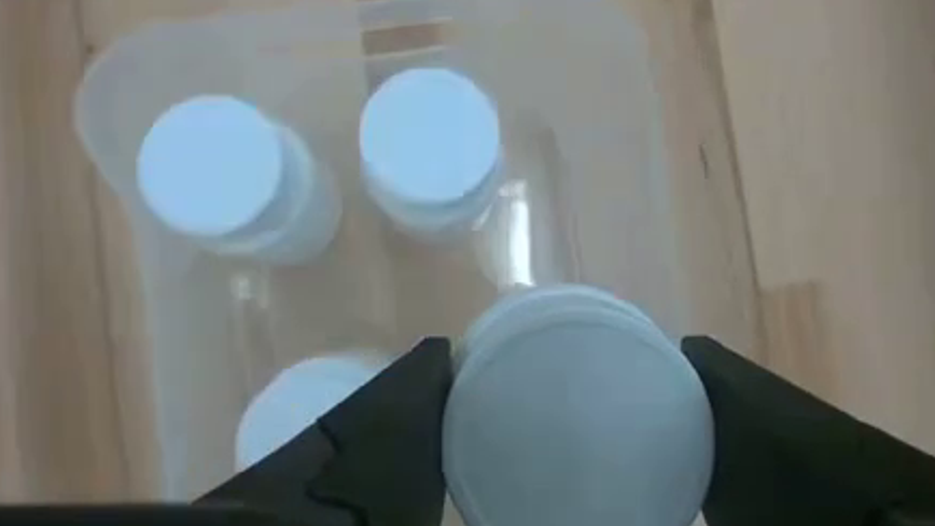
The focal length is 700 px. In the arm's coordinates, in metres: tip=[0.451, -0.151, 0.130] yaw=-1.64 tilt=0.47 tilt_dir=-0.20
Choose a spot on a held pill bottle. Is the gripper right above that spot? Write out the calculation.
Held pill bottle: pixel (578, 432)
Where the gripper would land: (567, 363)
Offset right in the picture ≈ -0.002 m
Offset up in the picture ≈ -0.007 m
Picture right, in the arm's axes = (cos(yaw), sin(yaw)) = (cos(-1.64), sin(-1.64)) = (-0.069, -0.998)
Picture up, in the arm's axes = (-sin(yaw), cos(yaw)) = (0.998, -0.069)
Move = offset right · picture right + offset up · picture up = -0.002 · (-0.069, -0.998) + (-0.007) · (0.998, -0.069) = (-0.007, 0.002) m
New position = tip + move = (0.451, -0.151) + (-0.007, 0.002) = (0.444, -0.149) m
Distance to move = √((-0.007)² + 0.002²) = 0.007 m
Lined up (within 0.02 m)? 0.007 < 0.02, so yes
